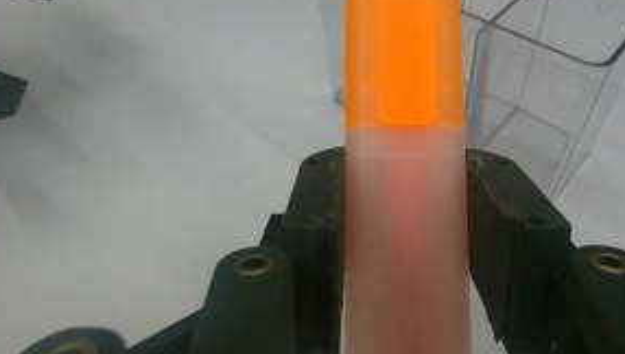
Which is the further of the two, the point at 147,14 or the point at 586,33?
the point at 147,14

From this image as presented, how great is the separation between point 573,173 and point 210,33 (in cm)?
23.4

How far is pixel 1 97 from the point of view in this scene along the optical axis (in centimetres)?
21.1

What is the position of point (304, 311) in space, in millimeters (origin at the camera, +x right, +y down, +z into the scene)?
(-1, 22, 78)

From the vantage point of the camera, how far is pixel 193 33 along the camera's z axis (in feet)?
1.043

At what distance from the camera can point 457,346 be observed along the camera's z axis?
8.5 centimetres

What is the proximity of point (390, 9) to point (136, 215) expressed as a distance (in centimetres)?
17.6

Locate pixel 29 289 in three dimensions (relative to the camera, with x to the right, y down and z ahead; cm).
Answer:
(-11.7, 4.7, 21.3)

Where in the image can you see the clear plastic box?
[558,20]

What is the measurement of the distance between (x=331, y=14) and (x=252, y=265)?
0.542ft

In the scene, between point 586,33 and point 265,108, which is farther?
point 265,108

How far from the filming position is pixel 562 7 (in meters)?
0.189

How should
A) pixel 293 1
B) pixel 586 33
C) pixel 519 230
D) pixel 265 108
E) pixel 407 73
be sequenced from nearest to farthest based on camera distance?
1. pixel 519 230
2. pixel 407 73
3. pixel 586 33
4. pixel 265 108
5. pixel 293 1

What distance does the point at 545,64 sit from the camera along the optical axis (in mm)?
143

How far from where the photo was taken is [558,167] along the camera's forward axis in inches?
6.79

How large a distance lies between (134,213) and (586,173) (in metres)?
0.213

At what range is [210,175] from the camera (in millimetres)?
240

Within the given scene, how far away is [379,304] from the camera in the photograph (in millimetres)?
86

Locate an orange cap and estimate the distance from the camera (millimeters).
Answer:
[405, 53], 91 millimeters
